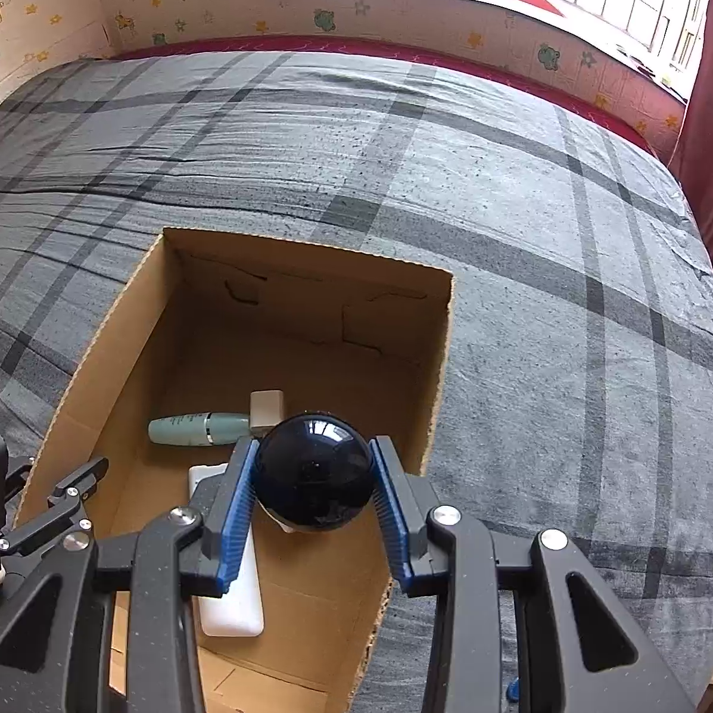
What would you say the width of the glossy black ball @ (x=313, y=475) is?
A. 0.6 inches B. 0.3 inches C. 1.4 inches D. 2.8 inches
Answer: C.
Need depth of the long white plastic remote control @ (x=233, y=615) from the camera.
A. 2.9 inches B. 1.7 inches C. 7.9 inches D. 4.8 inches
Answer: C.
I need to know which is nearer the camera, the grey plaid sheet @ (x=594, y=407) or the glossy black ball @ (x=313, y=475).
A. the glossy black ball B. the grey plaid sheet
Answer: A.
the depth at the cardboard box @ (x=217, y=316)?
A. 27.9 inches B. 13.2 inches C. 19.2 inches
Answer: B.
